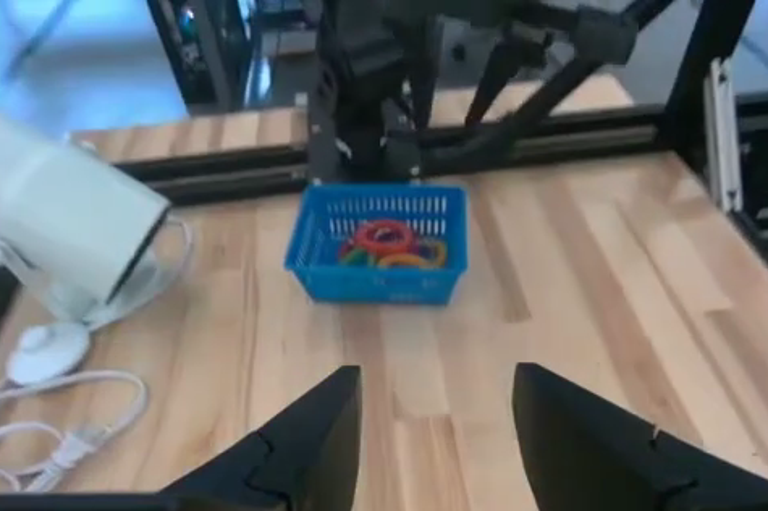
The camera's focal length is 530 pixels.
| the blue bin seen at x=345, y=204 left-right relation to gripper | Left. |
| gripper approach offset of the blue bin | 42 centimeters. |
